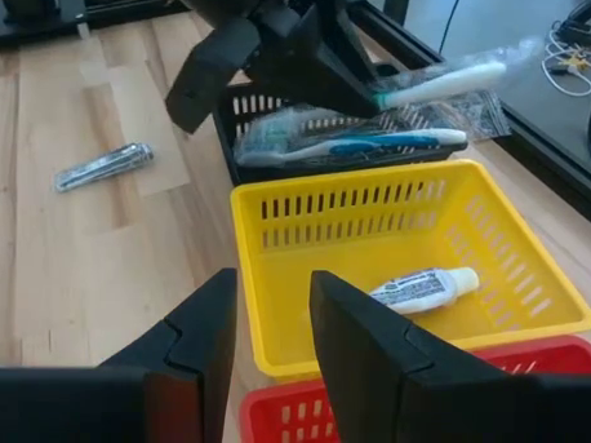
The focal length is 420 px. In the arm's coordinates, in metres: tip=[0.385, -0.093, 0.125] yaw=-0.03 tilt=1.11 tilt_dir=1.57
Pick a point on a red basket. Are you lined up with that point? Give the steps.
Red basket: at (287, 416)
Where the gripper would land if it went straight down: (279, 395)
Gap right in the image ≈ 0.003 m
Gap up in the image ≈ -0.003 m
Image right, in the arm's axes = (cos(yaw), sin(yaw)) = (cos(-0.03), sin(-0.03)) = (1.000, -0.030)
Image up, in the arm's axes = (-sin(yaw), cos(yaw)) = (0.030, 1.000)
Move = gap right · image right + gap up · image up = 0.003 · (1.000, -0.030) + (-0.003) · (0.030, 1.000) = (0.003, -0.003) m
Goal = tip + move = (0.385, -0.093) + (0.003, -0.003) = (0.388, -0.096) m
Length of the move = √(0.003² + (-0.003)²) = 0.004 m
Lined up (within 0.02 m)? 0.004 < 0.02, so yes
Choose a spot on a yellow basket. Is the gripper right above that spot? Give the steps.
Yellow basket: at (378, 224)
Where the gripper would land if it went straight down: (279, 395)
Gap right in the image ≈ 0.071 m
Gap up in the image ≈ 0.121 m
Image right, in the arm's axes = (cos(yaw), sin(yaw)) = (cos(-0.03), sin(-0.03)) = (1.000, -0.030)
Image up, in the arm's axes = (-sin(yaw), cos(yaw)) = (0.030, 1.000)
Move = gap right · image right + gap up · image up = 0.071 · (1.000, -0.030) + 0.121 · (0.030, 1.000) = (0.075, 0.119) m
Goal = tip + move = (0.385, -0.093) + (0.075, 0.119) = (0.460, 0.026) m
Length of the move = √(0.075² + 0.119²) = 0.141 m
Lined up (within 0.02 m)? 0.141 ≥ 0.02, so no
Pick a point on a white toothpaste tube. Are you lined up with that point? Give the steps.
White toothpaste tube: at (423, 289)
Where the gripper would land if it went straight down: (279, 395)
Gap right in the image ≈ 0.084 m
Gap up in the image ≈ 0.067 m
Image right, in the arm's axes = (cos(yaw), sin(yaw)) = (cos(-0.03), sin(-0.03)) = (1.000, -0.030)
Image up, in the arm's axes = (-sin(yaw), cos(yaw)) = (0.030, 1.000)
Move = gap right · image right + gap up · image up = 0.084 · (1.000, -0.030) + 0.067 · (0.030, 1.000) = (0.086, 0.064) m
Goal = tip + move = (0.385, -0.093) + (0.086, 0.064) = (0.471, -0.029) m
Length of the move = √(0.086² + 0.064²) = 0.107 m
Lined up (within 0.02 m)? 0.107 ≥ 0.02, so no
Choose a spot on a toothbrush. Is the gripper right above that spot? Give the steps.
Toothbrush: at (435, 137)
Where the gripper would land if it went straight down: (279, 395)
Gap right in the image ≈ 0.108 m
Gap up in the image ≈ 0.157 m
Image right, in the arm's axes = (cos(yaw), sin(yaw)) = (cos(-0.03), sin(-0.03)) = (1.000, -0.030)
Image up, in the arm's axes = (-sin(yaw), cos(yaw)) = (0.030, 1.000)
Move = gap right · image right + gap up · image up = 0.108 · (1.000, -0.030) + 0.157 · (0.030, 1.000) = (0.113, 0.154) m
Goal = tip + move = (0.385, -0.093) + (0.113, 0.154) = (0.498, 0.061) m
Length of the move = √(0.113² + 0.154²) = 0.191 m
Lined up (within 0.02 m)? 0.191 ≥ 0.02, so no
